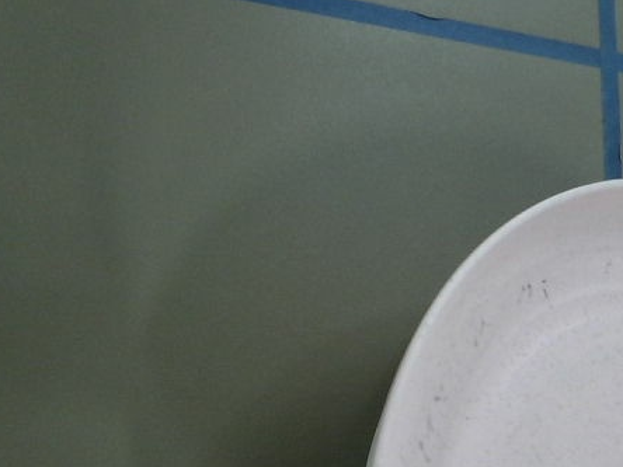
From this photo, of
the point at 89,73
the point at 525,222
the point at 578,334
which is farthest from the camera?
the point at 89,73

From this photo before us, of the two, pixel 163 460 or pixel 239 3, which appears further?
pixel 239 3

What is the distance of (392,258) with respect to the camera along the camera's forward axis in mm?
270

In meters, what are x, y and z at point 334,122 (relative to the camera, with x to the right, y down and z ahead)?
(0.010, -0.046, 0.273)

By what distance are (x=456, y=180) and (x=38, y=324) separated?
6.95 inches

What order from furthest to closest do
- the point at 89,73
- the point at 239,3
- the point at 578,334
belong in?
the point at 239,3
the point at 89,73
the point at 578,334

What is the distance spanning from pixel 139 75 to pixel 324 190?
0.280ft

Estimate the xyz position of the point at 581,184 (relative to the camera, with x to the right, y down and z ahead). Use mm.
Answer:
(126, -23, 302)

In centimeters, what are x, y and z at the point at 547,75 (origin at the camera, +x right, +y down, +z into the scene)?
(11.1, -7.5, 30.5)

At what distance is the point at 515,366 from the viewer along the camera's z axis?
213mm

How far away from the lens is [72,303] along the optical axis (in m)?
0.234

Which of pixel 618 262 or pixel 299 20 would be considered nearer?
pixel 618 262

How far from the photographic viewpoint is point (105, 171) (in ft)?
0.801

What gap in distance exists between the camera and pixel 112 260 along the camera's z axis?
0.787ft

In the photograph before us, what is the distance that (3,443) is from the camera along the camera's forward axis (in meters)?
0.223

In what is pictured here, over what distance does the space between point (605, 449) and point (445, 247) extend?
98 millimetres

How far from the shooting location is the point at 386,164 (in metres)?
0.276

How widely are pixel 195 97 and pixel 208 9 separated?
0.126ft

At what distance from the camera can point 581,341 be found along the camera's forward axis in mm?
223

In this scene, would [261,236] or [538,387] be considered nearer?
[538,387]

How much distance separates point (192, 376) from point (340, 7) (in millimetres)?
166

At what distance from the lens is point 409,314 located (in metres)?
0.268

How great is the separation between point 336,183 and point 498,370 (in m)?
0.101
